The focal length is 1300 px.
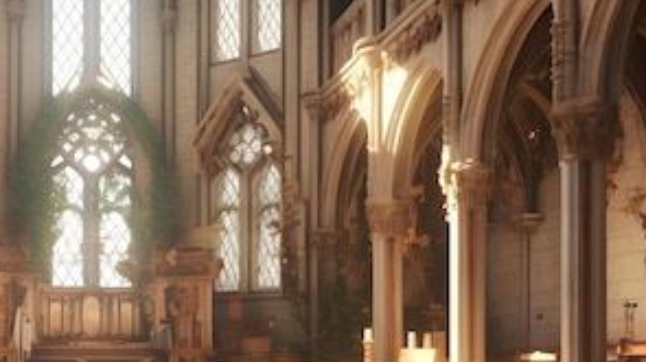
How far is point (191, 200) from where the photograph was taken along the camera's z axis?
25.2 metres

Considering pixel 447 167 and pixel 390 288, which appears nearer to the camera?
pixel 447 167

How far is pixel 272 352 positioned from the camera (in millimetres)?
22959

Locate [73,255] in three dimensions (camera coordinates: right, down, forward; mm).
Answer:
(-4816, 1434, 24902)

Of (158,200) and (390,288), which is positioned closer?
(390,288)

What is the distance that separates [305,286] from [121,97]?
17.9 feet

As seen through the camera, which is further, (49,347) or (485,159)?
(49,347)

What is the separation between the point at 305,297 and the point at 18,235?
5.32m

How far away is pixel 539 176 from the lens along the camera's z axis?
22.1 metres

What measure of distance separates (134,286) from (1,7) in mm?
5963

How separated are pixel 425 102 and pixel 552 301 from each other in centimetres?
471

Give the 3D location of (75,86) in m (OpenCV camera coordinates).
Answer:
(-4.85, -1.85, 25.40)

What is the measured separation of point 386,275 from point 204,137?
679cm

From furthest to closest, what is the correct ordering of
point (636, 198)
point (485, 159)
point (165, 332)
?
point (165, 332)
point (636, 198)
point (485, 159)

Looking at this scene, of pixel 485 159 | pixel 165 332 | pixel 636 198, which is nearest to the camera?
pixel 485 159

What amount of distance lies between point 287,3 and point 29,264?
267 inches

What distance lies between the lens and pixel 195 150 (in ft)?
82.6

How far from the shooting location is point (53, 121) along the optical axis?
975 inches

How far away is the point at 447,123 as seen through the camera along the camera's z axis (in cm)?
1586

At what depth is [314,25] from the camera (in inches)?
934

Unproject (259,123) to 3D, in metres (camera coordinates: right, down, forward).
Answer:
(-1.21, -1.08, 24.86)

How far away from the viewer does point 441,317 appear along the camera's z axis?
75.3 ft

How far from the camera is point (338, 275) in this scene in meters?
22.8
